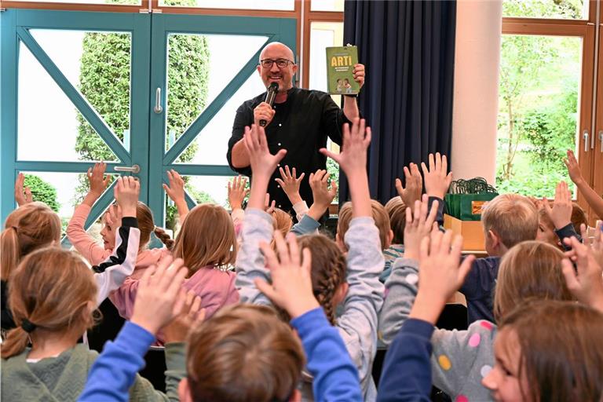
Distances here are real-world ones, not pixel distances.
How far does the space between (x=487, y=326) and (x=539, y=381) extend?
19.1 inches

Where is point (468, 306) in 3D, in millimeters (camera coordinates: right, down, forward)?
(512, 324, 2264)

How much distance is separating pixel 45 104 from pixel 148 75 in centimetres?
81

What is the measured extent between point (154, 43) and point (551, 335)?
14.9ft

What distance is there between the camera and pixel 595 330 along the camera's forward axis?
1.17 m

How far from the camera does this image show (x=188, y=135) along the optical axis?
5391mm

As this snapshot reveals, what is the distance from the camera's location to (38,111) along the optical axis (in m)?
5.40

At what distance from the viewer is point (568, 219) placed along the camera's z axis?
2514 millimetres

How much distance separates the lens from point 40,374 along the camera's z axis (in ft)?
4.94

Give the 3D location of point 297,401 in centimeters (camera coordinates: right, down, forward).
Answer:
(-1, 31, 113)

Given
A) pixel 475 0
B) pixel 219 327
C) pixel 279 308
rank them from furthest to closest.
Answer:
pixel 475 0, pixel 279 308, pixel 219 327

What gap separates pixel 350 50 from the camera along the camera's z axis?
319cm

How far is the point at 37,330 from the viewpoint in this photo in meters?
1.55

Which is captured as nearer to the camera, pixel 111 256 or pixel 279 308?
pixel 279 308

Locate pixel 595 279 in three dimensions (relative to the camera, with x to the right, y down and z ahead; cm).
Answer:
(59, 16, 148)

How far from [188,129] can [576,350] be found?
4.49 m

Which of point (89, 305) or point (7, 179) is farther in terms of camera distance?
point (7, 179)

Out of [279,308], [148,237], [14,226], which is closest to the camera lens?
[279,308]

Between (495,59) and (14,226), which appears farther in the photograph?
(495,59)

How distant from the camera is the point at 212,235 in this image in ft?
7.51

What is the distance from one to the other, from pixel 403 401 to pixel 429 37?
430 centimetres

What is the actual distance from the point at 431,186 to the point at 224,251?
67 centimetres

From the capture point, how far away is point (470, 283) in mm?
2180
